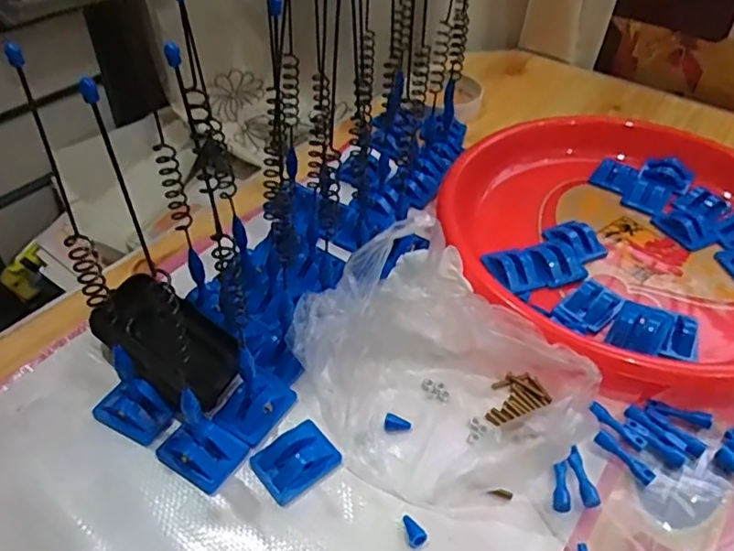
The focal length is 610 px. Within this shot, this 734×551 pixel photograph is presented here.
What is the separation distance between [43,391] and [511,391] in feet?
0.98

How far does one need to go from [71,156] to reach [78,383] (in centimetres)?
85.4

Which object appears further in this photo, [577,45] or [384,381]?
[577,45]

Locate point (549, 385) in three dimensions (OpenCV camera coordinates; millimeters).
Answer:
(119, 72, 395)

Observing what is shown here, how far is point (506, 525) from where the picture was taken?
1.089ft

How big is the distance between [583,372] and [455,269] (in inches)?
4.28

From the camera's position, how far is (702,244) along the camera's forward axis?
0.50 m

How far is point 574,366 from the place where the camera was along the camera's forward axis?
1.227 feet

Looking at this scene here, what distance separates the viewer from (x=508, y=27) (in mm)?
796

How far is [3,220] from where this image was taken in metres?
1.11

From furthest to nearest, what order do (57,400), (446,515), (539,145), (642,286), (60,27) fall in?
(60,27)
(539,145)
(642,286)
(57,400)
(446,515)

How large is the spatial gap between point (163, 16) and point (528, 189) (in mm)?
853

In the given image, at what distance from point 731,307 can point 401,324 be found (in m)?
0.26

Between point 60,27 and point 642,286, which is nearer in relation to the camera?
point 642,286

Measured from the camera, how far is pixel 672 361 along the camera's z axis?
40.0 centimetres

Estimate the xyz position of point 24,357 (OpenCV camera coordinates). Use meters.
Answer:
(-0.229, 0.055, 0.405)

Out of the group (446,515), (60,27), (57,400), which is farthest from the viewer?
(60,27)

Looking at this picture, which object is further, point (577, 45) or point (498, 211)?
point (577, 45)

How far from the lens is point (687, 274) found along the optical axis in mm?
474

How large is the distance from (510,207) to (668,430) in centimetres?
22.7

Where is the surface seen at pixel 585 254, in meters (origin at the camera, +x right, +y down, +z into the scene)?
(0.171, -0.016, 0.475)

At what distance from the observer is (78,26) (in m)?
1.07

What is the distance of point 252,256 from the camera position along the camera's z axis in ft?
1.51
